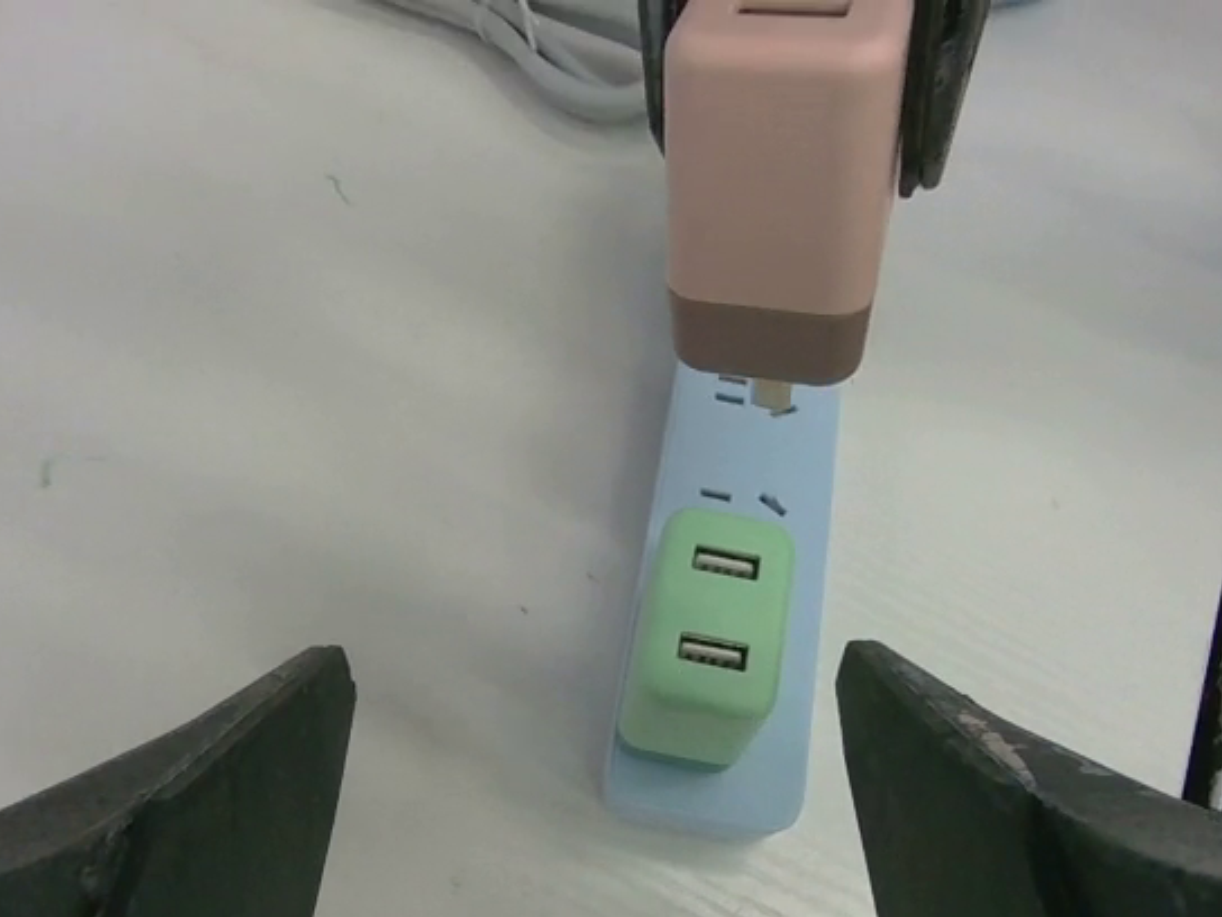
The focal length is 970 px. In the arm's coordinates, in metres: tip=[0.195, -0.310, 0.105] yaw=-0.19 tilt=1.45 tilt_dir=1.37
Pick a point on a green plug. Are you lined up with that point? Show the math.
Green plug: at (710, 637)
Going straight down, the gripper lands at: (578, 837)
Offset right in the picture ≈ 0.021 m
Offset up in the picture ≈ 0.015 m
Picture right, in the arm's axes = (cos(yaw), sin(yaw)) = (cos(-0.19), sin(-0.19)) = (0.982, -0.189)
Picture up, in the arm's axes = (-sin(yaw), cos(yaw)) = (0.189, 0.982)
Move = offset right × picture right + offset up × picture up = 0.021 × (0.982, -0.189) + 0.015 × (0.189, 0.982) = (0.023, 0.011) m
Goal = tip + move = (0.195, -0.310) + (0.023, 0.011) = (0.218, -0.299) m
Length of the move = √(0.023² + 0.011²) = 0.025 m
Lined up (within 0.02 m)? 0.025 ≥ 0.02, so no
